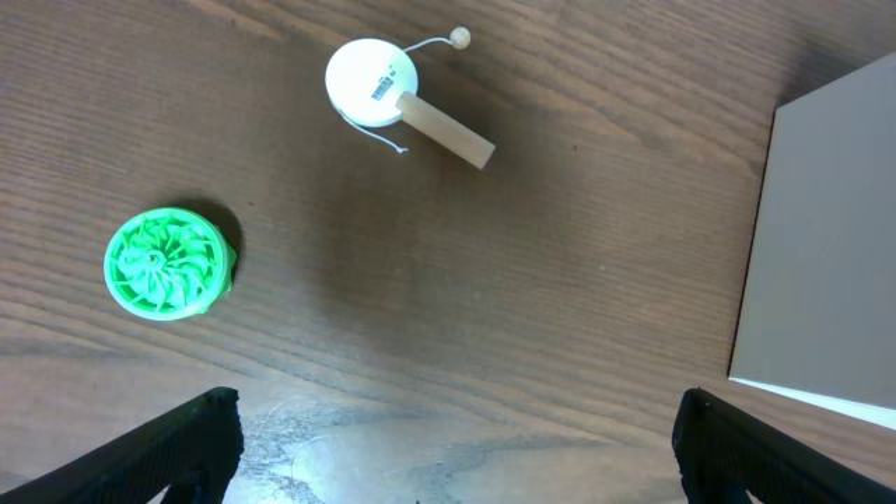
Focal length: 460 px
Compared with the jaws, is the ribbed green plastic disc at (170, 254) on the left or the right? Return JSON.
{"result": "left"}
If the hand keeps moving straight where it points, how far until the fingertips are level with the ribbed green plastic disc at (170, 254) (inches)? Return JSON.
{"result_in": 4.5}
